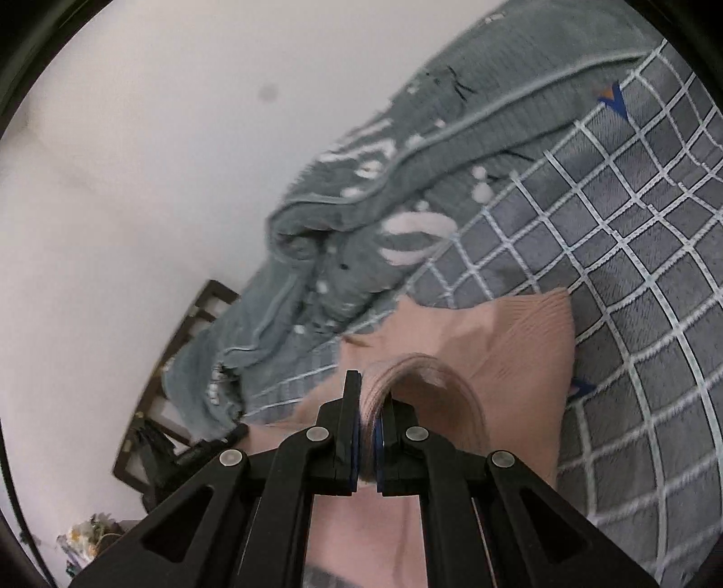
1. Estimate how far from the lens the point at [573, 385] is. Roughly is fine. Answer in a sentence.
The point at [573, 385] sits 5 in from the camera.
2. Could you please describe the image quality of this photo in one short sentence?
The photo is a little soft and grainy, with dim, fairly even lighting.
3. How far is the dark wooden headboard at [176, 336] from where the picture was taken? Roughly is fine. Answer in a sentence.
In camera coordinates, the dark wooden headboard at [176, 336] has a depth of 37 in.
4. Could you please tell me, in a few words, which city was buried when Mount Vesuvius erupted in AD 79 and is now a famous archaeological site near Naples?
Pompeii
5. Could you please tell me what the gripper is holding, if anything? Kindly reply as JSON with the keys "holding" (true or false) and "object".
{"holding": true, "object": "pink cloth"}
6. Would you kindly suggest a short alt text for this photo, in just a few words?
Robot gripper handling fabric on a bed
